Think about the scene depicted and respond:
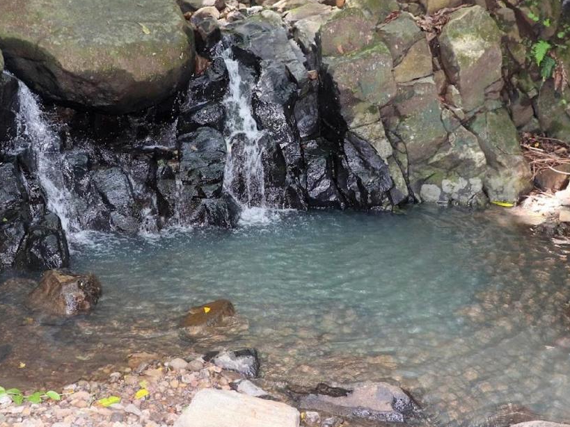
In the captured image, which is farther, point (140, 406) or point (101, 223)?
point (101, 223)

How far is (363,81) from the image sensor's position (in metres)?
9.50

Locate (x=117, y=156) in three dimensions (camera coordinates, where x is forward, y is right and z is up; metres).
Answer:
(8.89, -2.56, 0.88)

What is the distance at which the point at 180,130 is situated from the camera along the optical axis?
9.28 meters

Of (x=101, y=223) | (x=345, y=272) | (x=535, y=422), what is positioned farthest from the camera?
(x=101, y=223)

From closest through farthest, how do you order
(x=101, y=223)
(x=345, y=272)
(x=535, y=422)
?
(x=535, y=422) → (x=345, y=272) → (x=101, y=223)

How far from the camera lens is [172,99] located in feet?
30.1

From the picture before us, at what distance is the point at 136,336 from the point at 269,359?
4.41 feet

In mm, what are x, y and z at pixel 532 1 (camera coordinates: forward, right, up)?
(10799, 4756, 4069)

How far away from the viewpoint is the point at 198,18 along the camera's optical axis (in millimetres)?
9614

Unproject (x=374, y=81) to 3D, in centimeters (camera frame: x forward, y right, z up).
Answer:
(954, 151, 222)

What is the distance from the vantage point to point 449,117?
32.4 feet

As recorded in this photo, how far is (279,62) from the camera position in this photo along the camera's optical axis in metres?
9.69

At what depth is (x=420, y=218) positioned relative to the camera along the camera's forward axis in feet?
30.2

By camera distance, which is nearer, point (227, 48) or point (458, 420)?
point (458, 420)

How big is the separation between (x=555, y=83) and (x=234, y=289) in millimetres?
7582

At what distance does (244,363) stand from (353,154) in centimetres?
532

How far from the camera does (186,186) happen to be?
901 cm

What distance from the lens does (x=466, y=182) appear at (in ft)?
32.1

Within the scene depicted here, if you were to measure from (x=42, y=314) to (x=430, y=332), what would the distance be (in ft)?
13.2

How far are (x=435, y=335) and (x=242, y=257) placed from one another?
2.87m

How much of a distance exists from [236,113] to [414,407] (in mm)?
6191
